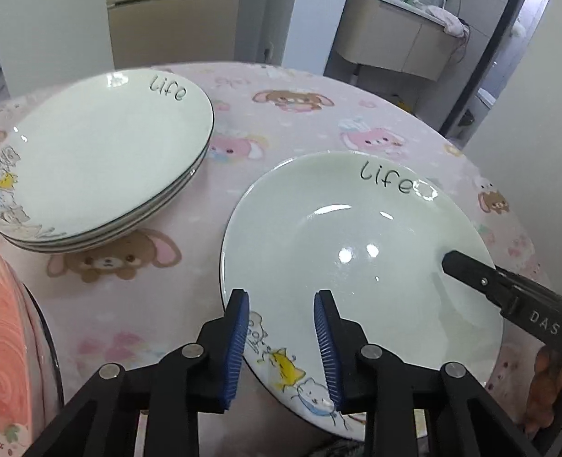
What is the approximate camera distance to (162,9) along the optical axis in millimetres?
746

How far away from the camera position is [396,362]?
0.07 m

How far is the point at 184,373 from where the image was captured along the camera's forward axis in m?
0.07

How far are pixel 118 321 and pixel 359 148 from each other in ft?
0.85

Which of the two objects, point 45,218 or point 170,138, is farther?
point 170,138

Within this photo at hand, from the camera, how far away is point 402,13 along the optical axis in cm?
101.2

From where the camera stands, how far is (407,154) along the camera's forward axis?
0.29 m

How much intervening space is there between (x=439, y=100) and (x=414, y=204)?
1997 millimetres

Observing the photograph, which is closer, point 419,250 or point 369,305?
point 369,305

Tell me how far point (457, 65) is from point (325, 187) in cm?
192.4

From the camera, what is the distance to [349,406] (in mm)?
64

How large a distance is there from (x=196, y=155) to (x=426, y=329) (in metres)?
0.20

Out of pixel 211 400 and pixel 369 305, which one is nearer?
pixel 211 400

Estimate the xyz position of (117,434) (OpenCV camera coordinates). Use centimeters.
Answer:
(-3.9, 4.9, 4.5)

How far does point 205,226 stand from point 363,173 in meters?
0.13

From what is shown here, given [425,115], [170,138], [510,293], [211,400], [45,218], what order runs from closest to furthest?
1. [211,400]
2. [510,293]
3. [45,218]
4. [170,138]
5. [425,115]

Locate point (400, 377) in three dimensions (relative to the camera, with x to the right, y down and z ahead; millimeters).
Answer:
(32, 40, 63)

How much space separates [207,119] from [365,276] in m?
0.16

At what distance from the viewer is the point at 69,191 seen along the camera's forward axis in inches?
6.98

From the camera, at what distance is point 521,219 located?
31.9 cm

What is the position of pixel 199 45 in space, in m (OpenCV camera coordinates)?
(-0.331, -0.746, 0.935)

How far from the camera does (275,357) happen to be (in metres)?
0.13

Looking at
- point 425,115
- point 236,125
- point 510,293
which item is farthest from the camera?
point 425,115
